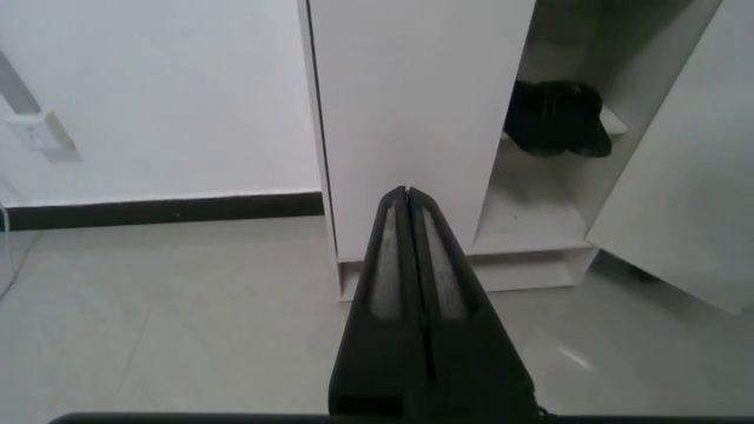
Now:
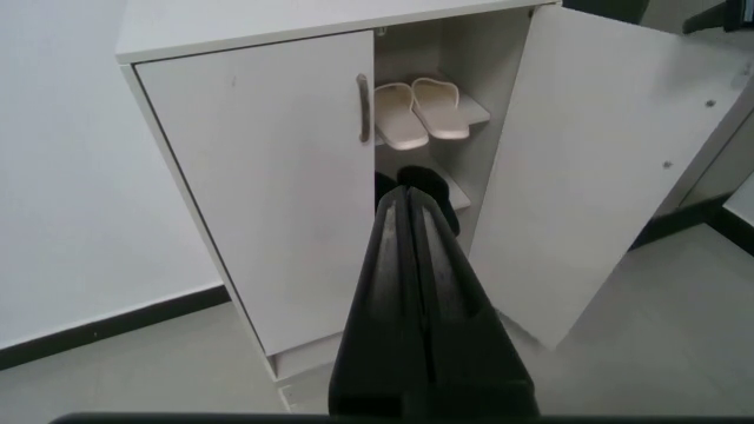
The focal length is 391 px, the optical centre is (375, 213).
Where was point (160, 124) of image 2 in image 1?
out of view
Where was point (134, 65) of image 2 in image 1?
out of view
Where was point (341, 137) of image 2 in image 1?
out of view
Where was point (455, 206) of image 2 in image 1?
[602, 127]
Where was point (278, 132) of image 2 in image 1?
out of view
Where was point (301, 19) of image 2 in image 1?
out of view
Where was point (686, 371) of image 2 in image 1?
out of view
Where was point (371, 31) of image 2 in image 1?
out of view
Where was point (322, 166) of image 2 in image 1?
out of view
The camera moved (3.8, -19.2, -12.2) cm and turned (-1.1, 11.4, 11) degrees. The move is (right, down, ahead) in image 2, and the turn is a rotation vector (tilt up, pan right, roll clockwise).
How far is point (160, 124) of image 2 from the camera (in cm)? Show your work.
In image 1: out of view, so can't triangulate
Depth ≈ 39.1 cm
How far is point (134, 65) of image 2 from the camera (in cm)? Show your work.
In image 1: out of view, so can't triangulate
Depth ≈ 34.9 cm
